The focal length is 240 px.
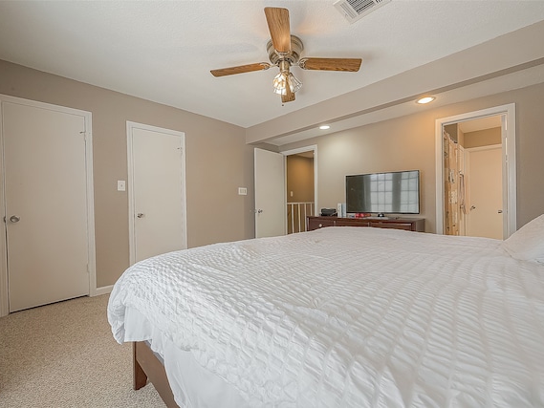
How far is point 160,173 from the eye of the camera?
10.4ft

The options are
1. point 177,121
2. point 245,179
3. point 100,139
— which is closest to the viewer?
point 100,139

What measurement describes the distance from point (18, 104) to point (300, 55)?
2653 mm

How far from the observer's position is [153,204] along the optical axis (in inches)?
122

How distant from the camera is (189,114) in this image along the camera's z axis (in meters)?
3.44

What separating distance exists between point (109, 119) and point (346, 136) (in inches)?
130

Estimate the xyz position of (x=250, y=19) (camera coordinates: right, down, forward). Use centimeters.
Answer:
(-14, -130, 167)

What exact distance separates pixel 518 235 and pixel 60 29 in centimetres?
333

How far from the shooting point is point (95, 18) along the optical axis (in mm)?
1692

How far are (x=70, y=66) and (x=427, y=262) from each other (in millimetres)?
3302

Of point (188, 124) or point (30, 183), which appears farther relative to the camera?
point (188, 124)

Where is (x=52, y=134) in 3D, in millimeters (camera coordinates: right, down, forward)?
(-2201, -699, 2453)

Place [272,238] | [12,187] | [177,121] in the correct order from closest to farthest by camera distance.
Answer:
[272,238] → [12,187] → [177,121]

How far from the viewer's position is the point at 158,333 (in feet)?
3.02

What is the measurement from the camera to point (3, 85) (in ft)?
7.33

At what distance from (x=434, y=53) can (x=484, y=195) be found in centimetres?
358

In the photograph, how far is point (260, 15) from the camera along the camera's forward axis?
5.38ft

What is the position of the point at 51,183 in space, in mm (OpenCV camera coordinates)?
(-2198, -198, 2439)

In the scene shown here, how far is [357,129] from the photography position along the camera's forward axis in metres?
3.77

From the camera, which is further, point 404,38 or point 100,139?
point 100,139

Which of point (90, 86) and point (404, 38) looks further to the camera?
point (90, 86)

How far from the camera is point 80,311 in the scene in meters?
2.27

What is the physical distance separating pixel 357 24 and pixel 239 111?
200 centimetres
